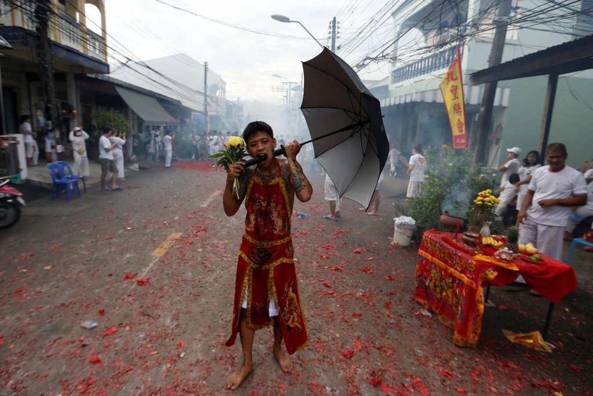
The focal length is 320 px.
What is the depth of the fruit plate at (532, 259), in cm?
352.3
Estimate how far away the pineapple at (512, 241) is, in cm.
383.0
